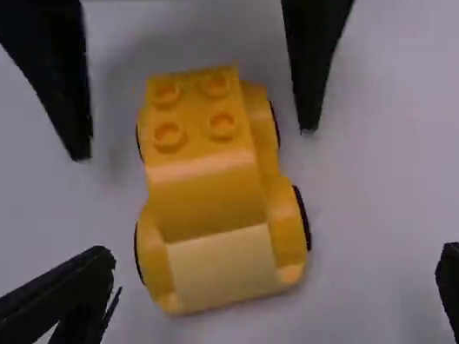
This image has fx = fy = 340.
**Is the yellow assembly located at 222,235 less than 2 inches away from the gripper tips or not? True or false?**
true

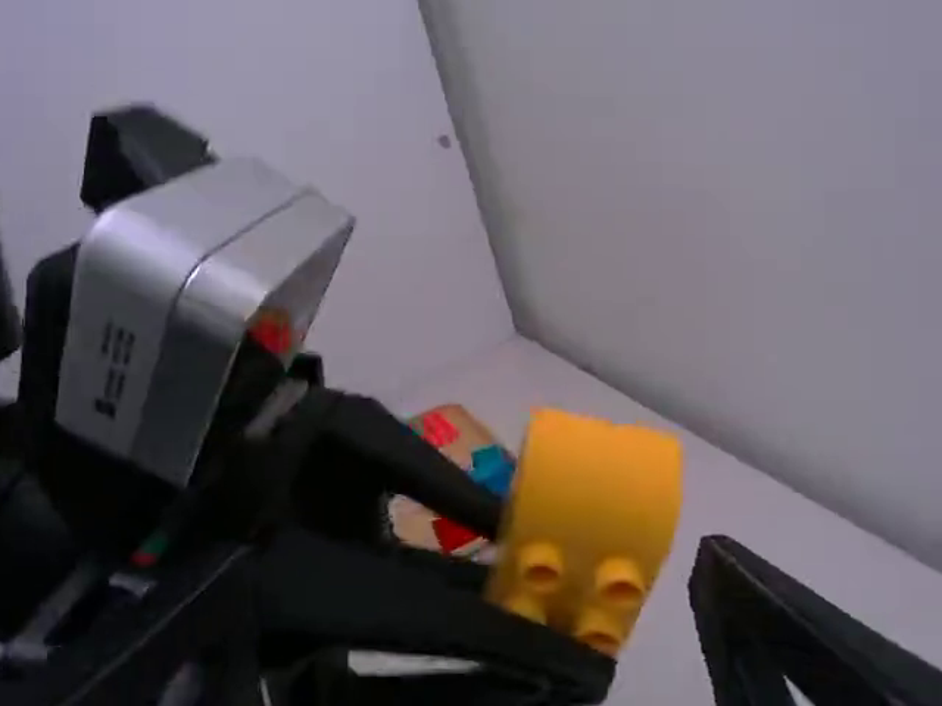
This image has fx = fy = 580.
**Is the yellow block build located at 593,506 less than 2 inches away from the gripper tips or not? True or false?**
true

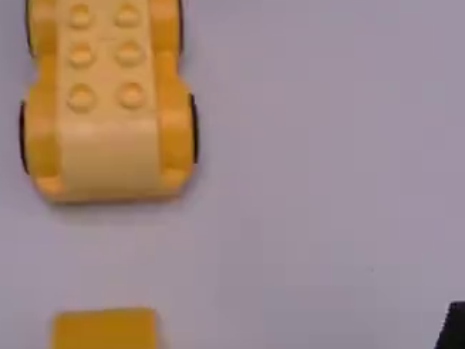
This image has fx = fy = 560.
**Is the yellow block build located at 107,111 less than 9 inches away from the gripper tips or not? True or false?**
true

